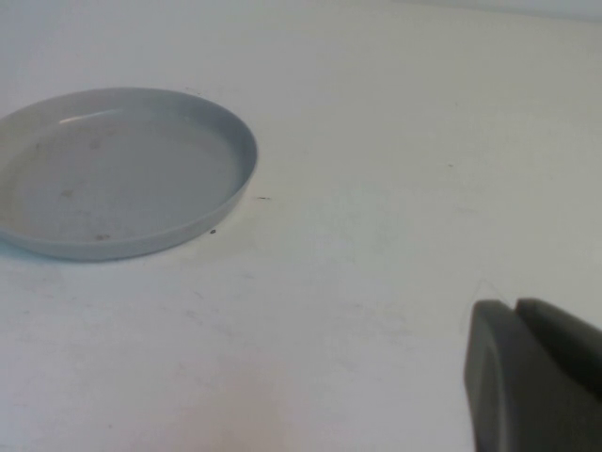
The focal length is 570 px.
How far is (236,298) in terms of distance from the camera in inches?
13.26

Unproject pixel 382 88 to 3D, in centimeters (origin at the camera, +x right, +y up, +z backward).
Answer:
(8.3, 14.8, -56.9)

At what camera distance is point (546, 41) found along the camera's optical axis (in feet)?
2.330

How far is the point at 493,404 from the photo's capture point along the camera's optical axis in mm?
102

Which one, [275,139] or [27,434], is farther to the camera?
[275,139]

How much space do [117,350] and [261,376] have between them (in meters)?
0.078

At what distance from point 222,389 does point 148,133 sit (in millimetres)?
255

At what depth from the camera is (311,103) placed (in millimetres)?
534

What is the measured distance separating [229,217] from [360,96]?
22.7cm

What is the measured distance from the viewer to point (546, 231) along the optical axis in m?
0.406

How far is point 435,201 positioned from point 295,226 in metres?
0.110

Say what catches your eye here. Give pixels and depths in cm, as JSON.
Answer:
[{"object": "grey-blue plate", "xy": [122, 169], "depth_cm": 42.4}]

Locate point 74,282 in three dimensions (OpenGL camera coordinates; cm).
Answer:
(-13.2, -2.6, -33.8)

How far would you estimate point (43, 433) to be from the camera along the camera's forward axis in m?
0.264

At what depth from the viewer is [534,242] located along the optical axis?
1.298 ft

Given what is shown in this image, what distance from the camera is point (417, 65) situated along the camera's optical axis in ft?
2.034

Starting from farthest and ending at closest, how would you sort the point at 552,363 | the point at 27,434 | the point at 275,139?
the point at 275,139, the point at 27,434, the point at 552,363

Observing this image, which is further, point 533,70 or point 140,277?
point 533,70
